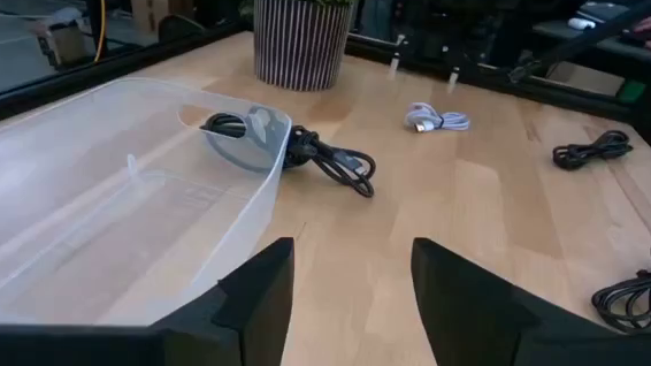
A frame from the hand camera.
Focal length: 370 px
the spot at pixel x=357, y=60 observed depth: 71 centimetres
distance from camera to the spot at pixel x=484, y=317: 7 centimetres
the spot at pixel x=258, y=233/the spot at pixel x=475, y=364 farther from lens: the spot at pixel x=258, y=233
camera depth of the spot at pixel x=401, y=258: 30 centimetres
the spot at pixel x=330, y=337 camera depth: 23 centimetres
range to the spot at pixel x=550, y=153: 49 centimetres
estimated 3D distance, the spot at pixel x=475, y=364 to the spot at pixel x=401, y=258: 24 centimetres
